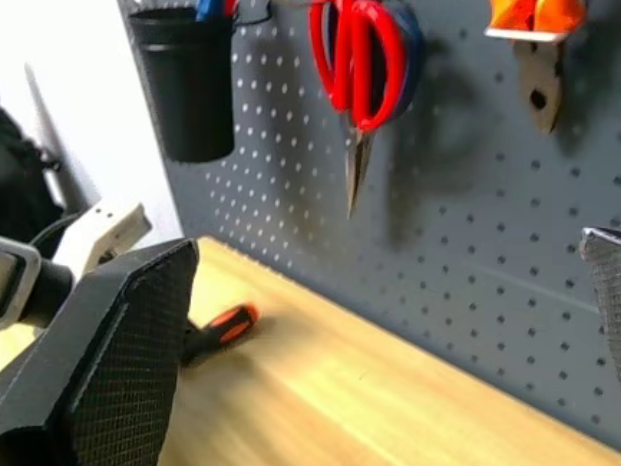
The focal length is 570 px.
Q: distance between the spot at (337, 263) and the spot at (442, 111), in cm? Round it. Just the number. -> 23
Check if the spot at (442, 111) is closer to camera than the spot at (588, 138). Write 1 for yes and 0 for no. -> 0
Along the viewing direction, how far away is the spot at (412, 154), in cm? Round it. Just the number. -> 41
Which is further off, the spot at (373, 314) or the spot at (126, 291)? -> spot at (373, 314)
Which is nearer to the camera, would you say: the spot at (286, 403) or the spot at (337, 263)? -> spot at (286, 403)
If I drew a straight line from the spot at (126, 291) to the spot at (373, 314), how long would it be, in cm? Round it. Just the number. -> 49
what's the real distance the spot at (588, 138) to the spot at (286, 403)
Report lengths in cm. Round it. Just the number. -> 31
